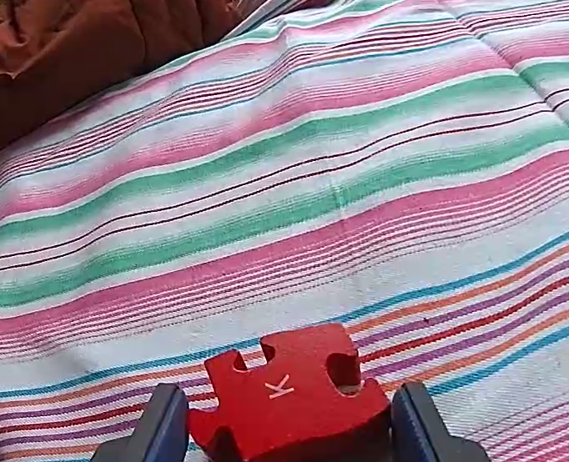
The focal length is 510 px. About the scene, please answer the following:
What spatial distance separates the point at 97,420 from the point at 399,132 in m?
0.155

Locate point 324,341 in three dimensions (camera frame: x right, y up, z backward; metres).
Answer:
(0.010, -0.028, -0.126)

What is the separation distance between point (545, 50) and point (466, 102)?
65 millimetres

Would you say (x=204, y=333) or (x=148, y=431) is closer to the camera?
(x=148, y=431)

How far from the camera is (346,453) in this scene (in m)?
0.115

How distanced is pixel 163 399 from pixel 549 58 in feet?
0.738

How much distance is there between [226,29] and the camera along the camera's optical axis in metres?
0.366

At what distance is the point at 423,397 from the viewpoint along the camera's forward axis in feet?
0.341

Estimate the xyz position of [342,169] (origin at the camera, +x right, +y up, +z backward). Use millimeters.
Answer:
(22, 24, -195)

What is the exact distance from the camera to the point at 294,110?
0.232 m

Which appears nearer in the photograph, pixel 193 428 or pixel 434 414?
pixel 434 414

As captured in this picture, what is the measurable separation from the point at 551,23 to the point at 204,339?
9.61 inches

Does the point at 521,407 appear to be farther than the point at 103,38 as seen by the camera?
No

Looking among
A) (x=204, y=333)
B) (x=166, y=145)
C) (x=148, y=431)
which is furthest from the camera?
(x=166, y=145)

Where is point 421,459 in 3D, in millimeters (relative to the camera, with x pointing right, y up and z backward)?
(26, -43, -89)

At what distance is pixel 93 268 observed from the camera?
0.197 m

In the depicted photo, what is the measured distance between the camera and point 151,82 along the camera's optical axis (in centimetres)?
31.5

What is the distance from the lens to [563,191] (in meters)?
0.154

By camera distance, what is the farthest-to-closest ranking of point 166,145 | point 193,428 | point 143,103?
point 143,103
point 166,145
point 193,428

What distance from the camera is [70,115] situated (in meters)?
0.326

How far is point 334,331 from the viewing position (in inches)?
5.06

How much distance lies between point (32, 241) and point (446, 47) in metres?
0.228

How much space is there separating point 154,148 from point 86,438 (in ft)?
0.487
